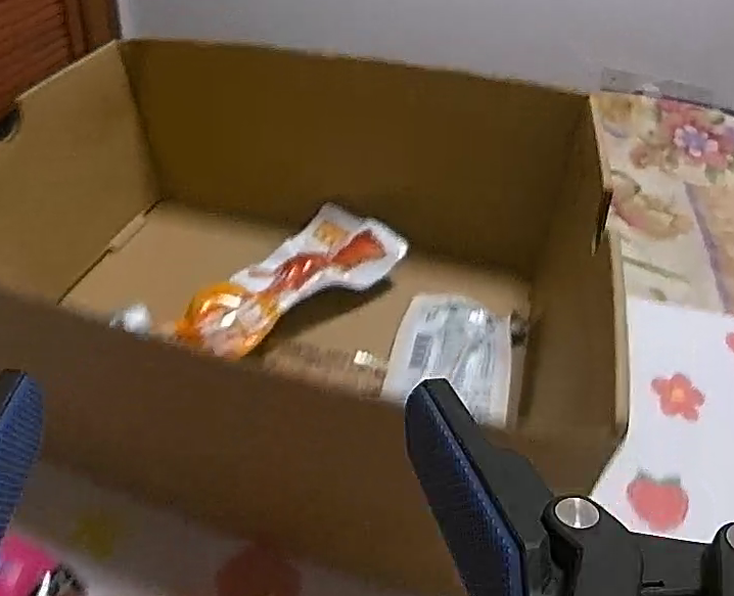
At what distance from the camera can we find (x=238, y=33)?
2.119 meters

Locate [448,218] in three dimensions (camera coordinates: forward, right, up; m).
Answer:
(0.387, 0.051, 0.048)

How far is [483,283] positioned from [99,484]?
24.7cm

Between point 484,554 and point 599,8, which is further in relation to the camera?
point 599,8

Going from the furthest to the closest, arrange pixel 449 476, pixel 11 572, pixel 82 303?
pixel 82 303 → pixel 11 572 → pixel 449 476

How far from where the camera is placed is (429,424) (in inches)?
4.27

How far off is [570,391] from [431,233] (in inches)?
7.76

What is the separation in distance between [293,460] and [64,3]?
1.253 metres

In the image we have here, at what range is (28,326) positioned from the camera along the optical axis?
0.617 feet

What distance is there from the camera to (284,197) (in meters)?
0.411

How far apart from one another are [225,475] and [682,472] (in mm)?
224

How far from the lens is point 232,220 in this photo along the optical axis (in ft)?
1.394

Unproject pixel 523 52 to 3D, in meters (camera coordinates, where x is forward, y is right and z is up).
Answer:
(1.955, 0.555, 0.789)

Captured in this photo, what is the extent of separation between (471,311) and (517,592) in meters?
0.273

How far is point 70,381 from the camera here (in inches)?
8.00

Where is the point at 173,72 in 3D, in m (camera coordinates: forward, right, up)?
(0.374, -0.122, 0.146)

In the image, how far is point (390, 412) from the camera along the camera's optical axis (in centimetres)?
16.1

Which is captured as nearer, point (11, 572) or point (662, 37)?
point (11, 572)

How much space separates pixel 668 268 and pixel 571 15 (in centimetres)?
131.6

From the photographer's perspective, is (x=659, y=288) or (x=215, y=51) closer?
(x=215, y=51)

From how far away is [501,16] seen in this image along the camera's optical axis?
1.894 m

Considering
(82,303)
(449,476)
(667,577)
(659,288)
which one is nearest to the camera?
(667,577)

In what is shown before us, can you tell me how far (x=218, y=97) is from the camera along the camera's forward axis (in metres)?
0.378
